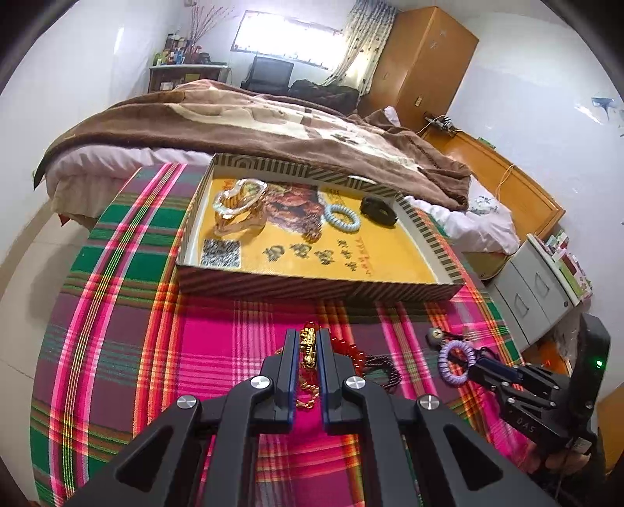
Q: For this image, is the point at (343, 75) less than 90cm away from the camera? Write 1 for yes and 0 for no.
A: 0
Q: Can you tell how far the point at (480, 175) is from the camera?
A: 128.1cm
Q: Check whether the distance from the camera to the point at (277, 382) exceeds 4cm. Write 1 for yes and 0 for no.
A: 1
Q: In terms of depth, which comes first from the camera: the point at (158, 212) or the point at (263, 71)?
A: the point at (158, 212)
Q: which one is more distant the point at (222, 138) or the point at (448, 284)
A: the point at (222, 138)
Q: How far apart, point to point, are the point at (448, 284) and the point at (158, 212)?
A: 35.2cm
